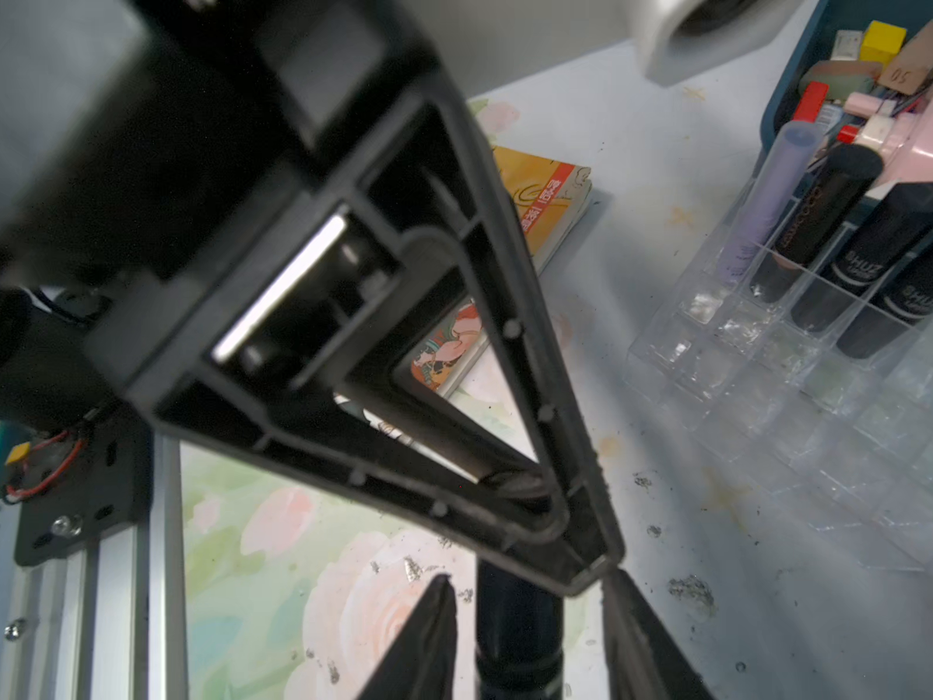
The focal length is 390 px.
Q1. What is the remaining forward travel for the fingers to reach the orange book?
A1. Close to 23.8 cm.

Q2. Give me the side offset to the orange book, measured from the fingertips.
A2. Just about 1.7 cm right.

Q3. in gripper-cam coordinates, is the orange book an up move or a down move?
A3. Direction: up.

